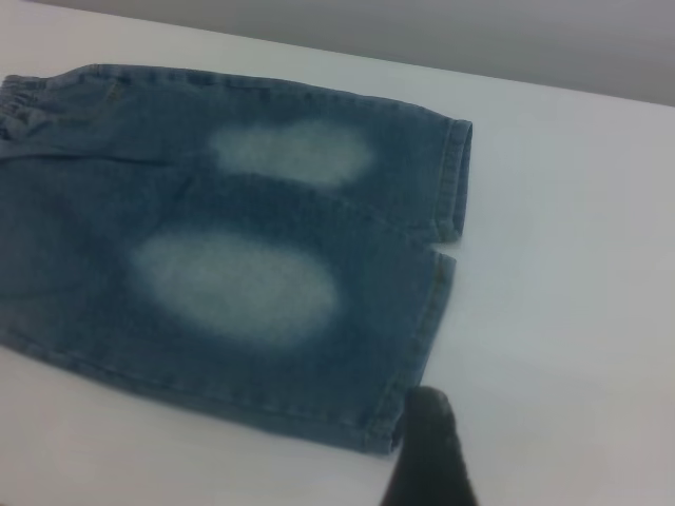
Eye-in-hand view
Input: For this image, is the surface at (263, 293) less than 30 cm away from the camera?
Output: no
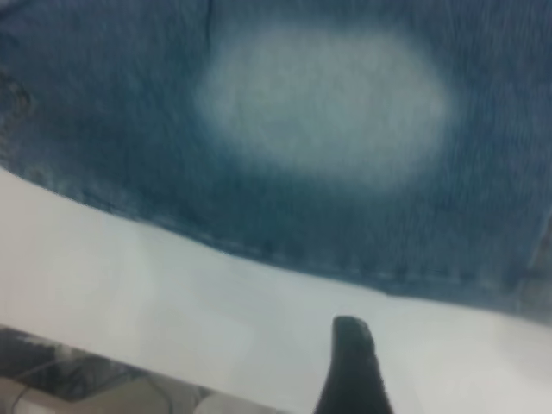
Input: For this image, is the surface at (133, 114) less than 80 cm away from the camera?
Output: yes
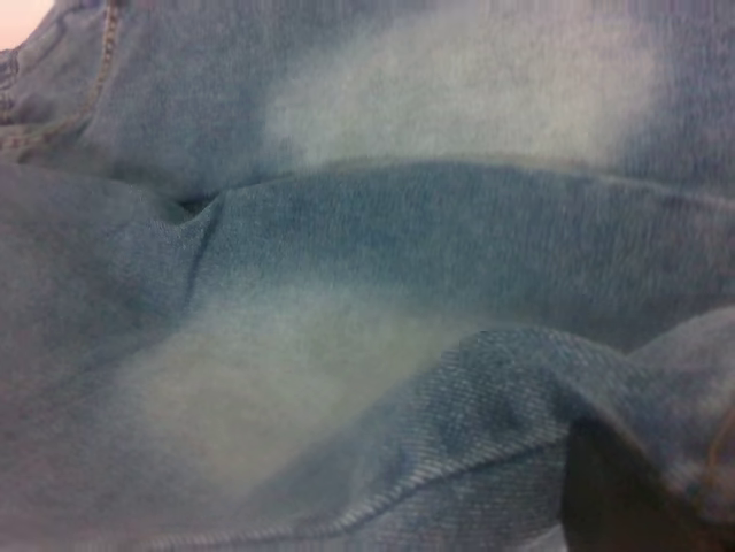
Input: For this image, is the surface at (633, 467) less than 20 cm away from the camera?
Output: yes
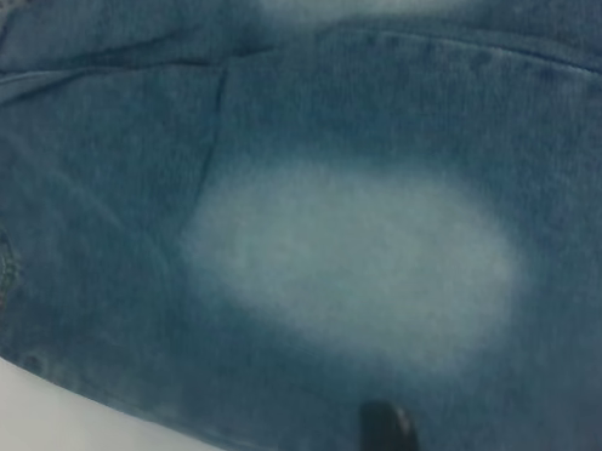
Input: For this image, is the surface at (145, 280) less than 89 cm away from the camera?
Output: yes
